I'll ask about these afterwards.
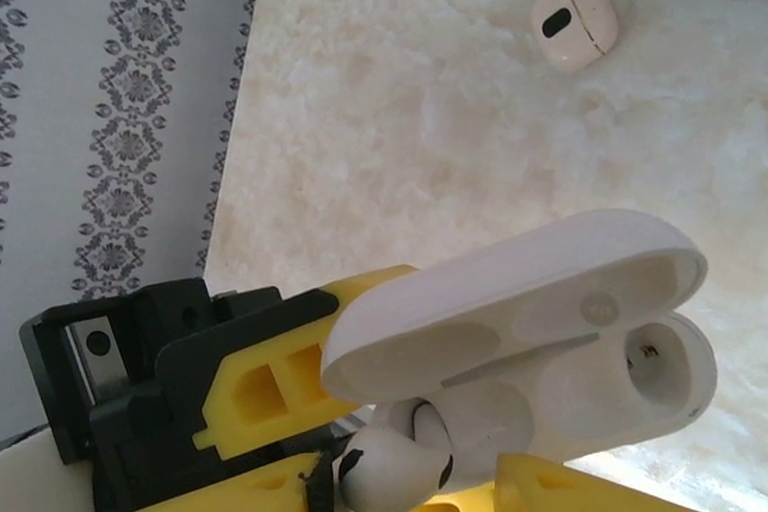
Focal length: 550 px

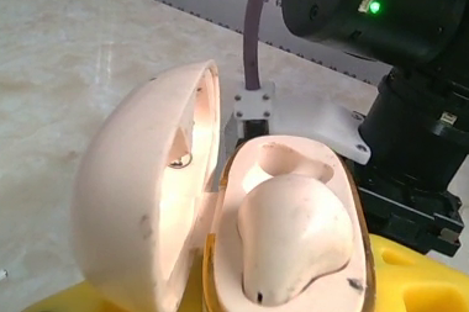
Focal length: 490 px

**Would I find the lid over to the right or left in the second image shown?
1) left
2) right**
1)

